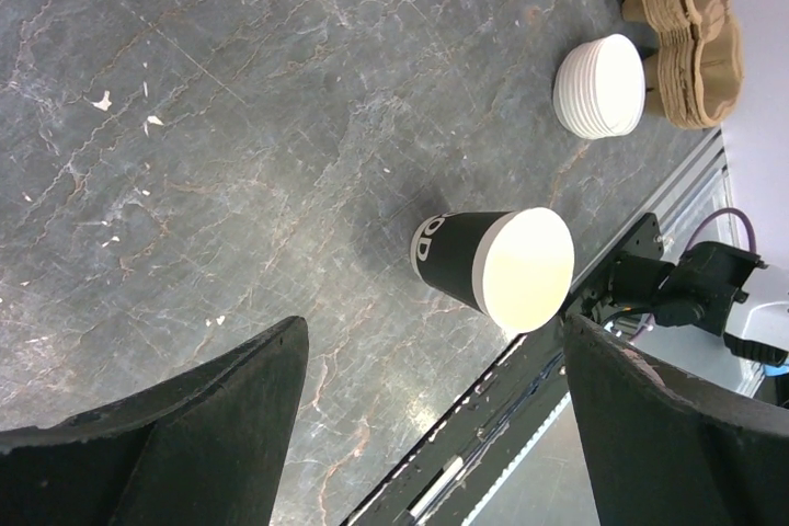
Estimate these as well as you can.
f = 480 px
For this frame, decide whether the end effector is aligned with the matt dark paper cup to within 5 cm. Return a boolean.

False

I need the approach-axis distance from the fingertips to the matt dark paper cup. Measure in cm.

12

